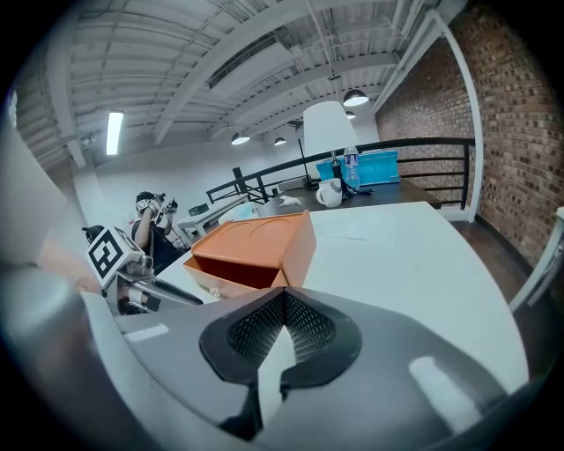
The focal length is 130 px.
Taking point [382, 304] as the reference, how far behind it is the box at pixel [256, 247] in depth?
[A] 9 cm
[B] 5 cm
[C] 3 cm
[A] 9 cm
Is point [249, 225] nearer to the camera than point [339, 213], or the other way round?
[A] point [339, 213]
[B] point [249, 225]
[B] point [249, 225]
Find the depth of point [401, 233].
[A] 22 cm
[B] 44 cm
[A] 22 cm
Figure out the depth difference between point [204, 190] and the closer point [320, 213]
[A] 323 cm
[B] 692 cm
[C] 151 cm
[A] 323 cm
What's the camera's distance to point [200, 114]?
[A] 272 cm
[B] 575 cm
[A] 272 cm
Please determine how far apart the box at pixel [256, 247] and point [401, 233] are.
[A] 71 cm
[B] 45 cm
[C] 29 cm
[C] 29 cm
